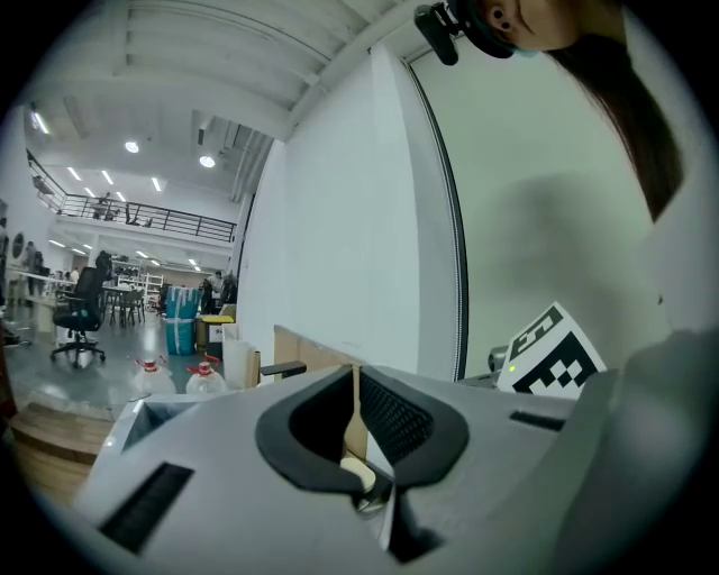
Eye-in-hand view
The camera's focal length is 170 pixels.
Could you estimate how far the point at x=416, y=243 is from the camera (cm)? No need to be exact.
Roughly 26 centimetres
Depth comparison between the point at x=328, y=301 and the point at x=373, y=191: which is farther?
The point at x=328, y=301
Does the point at x=308, y=154 or the point at x=281, y=352 sit farther from the camera?
The point at x=308, y=154
So how far is the point at x=274, y=275 from the point at x=495, y=242 (cm)? No need to be exact.
Roughly 96 centimetres
What's the camera depth reading for the point at x=495, y=242 (cm)? No need to be exact.
Roughly 35 centimetres
What's the distance to the point at x=274, y=275 from the camera position (cm)? No need to be exact.
Roughly 88 centimetres
What distance is there between the point at x=281, y=352 and the point at x=373, y=191 (cm)? No need to be exact.
Roughly 67 centimetres
